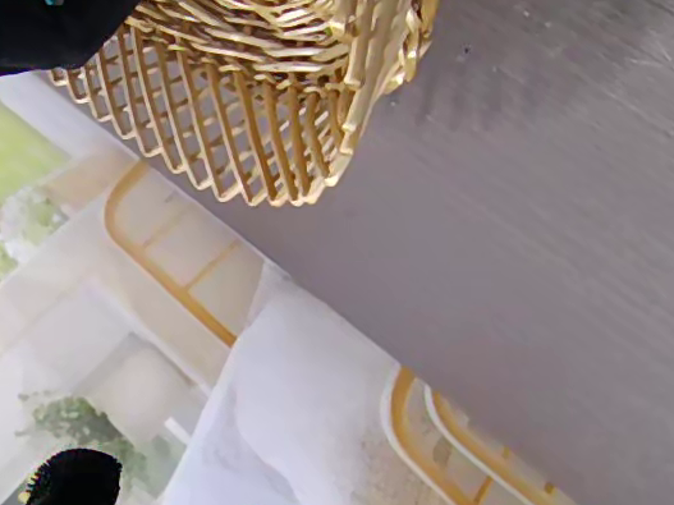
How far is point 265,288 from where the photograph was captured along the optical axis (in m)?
0.570

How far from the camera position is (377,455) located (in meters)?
0.532

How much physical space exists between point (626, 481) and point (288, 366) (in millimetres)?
227

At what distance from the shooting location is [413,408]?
1.813 feet

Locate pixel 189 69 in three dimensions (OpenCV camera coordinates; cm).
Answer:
(-6.4, -7.8, 30.6)

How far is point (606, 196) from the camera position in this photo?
0.275 meters

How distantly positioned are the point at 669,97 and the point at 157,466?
40.3cm

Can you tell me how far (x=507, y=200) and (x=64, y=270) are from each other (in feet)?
1.213

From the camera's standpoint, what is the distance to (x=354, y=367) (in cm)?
55.6

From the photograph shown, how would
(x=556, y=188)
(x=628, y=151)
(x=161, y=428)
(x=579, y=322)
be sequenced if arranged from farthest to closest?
(x=161, y=428) > (x=579, y=322) > (x=556, y=188) > (x=628, y=151)

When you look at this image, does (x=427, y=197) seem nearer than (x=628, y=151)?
No

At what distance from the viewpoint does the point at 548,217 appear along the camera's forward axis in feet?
1.001

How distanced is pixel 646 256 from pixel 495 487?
30.5 centimetres

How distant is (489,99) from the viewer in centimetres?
27.6

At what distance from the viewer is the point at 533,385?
0.422 meters

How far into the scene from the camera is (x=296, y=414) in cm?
53.3

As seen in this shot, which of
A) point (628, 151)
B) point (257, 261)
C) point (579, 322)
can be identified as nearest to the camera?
point (628, 151)

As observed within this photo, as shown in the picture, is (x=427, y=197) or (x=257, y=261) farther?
(x=257, y=261)

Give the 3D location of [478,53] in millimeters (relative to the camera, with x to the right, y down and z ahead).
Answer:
(43, -65, 262)

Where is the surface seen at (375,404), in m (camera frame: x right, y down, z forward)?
(0.027, 0.116, 0.547)

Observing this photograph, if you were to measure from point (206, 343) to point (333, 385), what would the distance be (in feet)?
0.336

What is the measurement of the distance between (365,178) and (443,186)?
0.051 metres

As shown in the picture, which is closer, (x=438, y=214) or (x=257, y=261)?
(x=438, y=214)
